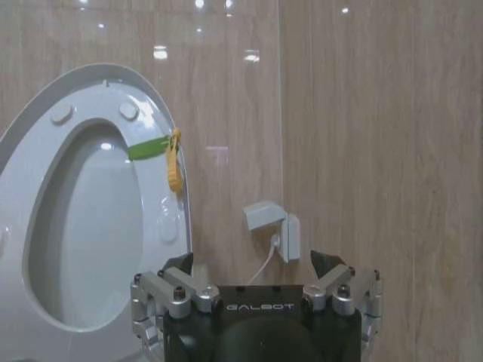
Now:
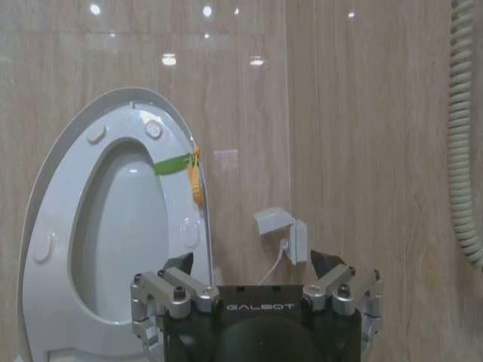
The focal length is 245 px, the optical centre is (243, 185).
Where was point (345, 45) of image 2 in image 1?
[343, 17]
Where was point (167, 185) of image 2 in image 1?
[142, 171]
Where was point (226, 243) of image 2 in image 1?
[214, 240]
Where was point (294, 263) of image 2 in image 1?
[286, 261]
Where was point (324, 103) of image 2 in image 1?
[320, 86]
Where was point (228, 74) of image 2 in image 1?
[216, 57]
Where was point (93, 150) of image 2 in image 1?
[58, 132]
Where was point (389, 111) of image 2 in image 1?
[396, 84]
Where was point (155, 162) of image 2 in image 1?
[129, 146]
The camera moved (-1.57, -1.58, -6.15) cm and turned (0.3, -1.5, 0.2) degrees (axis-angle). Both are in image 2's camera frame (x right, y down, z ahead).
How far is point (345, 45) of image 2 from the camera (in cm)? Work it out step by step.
Match in image 1: (343, 17)
Lens distortion: small, but non-square pixels can throw off triangulation
Depth by eye ~ 53.7 cm
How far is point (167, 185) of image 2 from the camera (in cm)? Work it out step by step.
Match in image 1: (142, 171)
Lens distortion: small
With the camera's turn undone = (142, 171) rotated by (-0.3, 1.5, -0.2) degrees = (149, 173)
Parallax in x = 149 - 167 = -18 px
Pixels from centre = 149 - 243 = -94 px
Depth = (focal length * move right - pixels from centre * move ahead) / parallax = (245 * (-1.57) - (-94) * (-6.15)) / (-18) = (-384.65 - 578.1) / (-18) = -962.75 / (-18) = 53.5 cm
